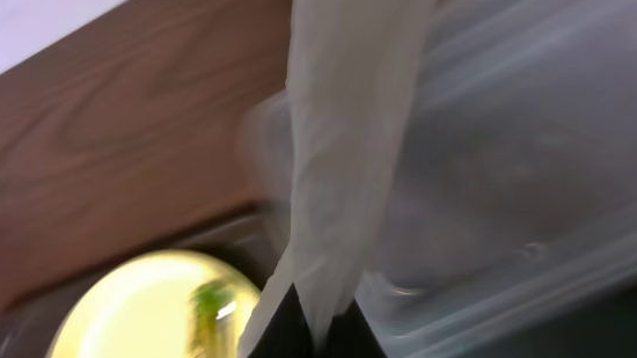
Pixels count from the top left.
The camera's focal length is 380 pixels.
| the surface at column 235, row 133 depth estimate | 30.1 cm. |
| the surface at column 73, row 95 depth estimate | 34.6 cm. |
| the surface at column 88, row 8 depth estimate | 34.6 cm. |
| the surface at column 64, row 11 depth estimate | 33.9 cm. |
